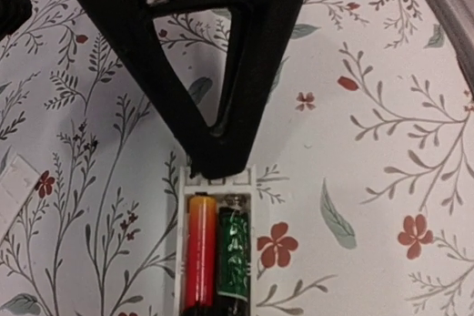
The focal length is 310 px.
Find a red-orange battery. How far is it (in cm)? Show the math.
Pixel: (200, 259)
Opposite edges: (198, 302), (204, 196)
Size in pixels = √((204 - 198)² + (302 - 196)²) = 106 px
Actual size ≈ 3.8 cm
Distance from the camera = focal length × actual size / size in pixels = 310 × 3.8 / 106 = 11.1 cm
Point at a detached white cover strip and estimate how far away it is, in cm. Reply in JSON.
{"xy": [18, 179], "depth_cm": 15.8}
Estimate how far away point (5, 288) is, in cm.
13.8
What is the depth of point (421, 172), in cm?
11.8
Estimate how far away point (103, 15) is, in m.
0.069
